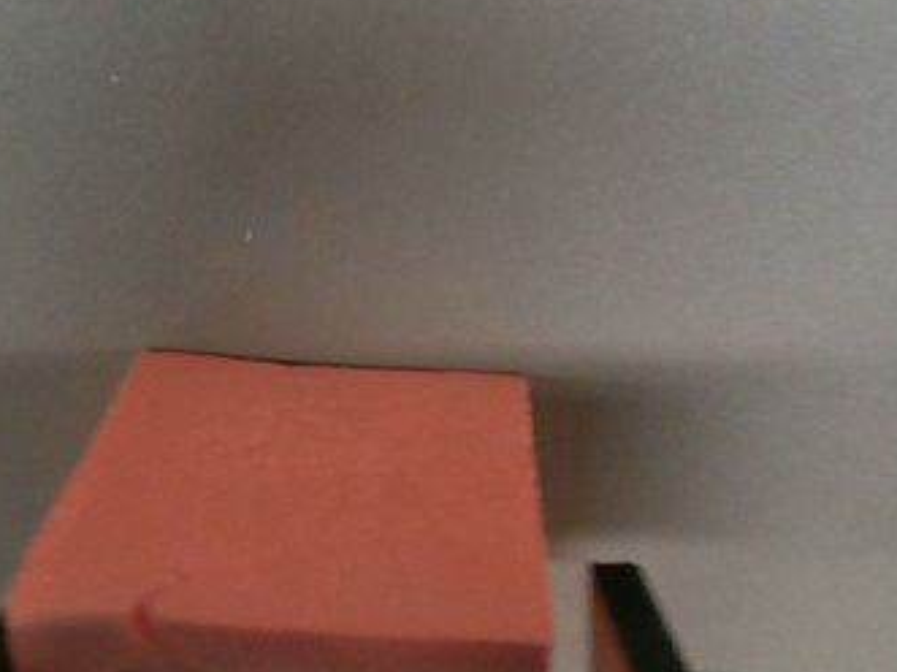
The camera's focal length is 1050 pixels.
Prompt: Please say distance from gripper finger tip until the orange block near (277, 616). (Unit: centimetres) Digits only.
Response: 4.5

